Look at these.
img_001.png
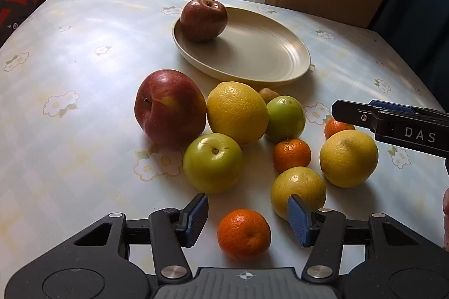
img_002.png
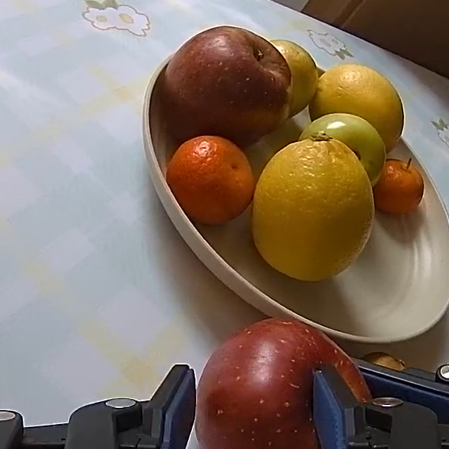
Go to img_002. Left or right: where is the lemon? right
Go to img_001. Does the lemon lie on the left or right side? right
